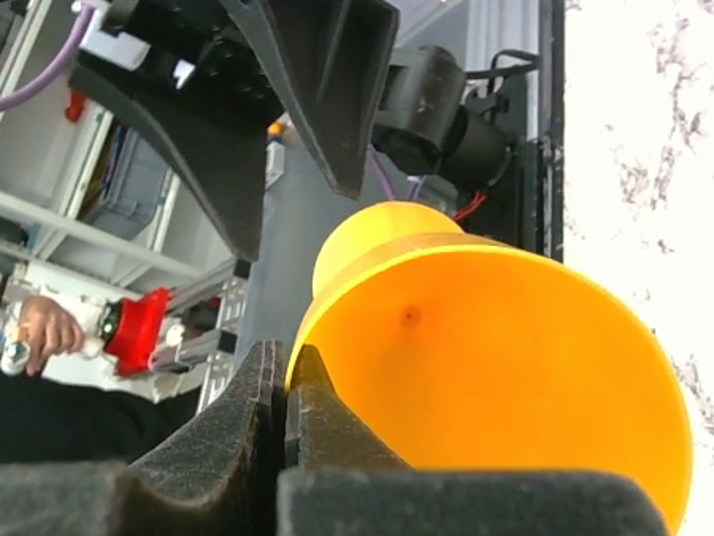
Input: Along the viewing direction, how far away is the point at (445, 89) in cm? Tell me briefly.
Output: Roughly 48.6 cm.
Input: Along the viewing direction, how far away is the point at (181, 205) in cm? Tell me briefly.
Output: Roughly 233.8 cm.
Input: Along the viewing direction, how far away is the point at (378, 457) in cm? Tell me briefly.
Output: Roughly 7.9 cm.
Input: Along the viewing direction, how far away is the point at (210, 424) in cm? Tell me briefly.
Output: Roughly 9.1 cm.
Input: Along the viewing direction, how far away is the point at (708, 230) in cm? Tell me briefly.
Output: Roughly 40.0 cm.
Input: Along the viewing direction, how far away is the point at (427, 24) in cm? Tell me briefly.
Output: Roughly 77.2 cm.
Input: Tell me the distance between the point at (445, 89) and the point at (210, 424). Measure in cm. Tell me briefly.
Output: Roughly 43.6 cm in a straight line.
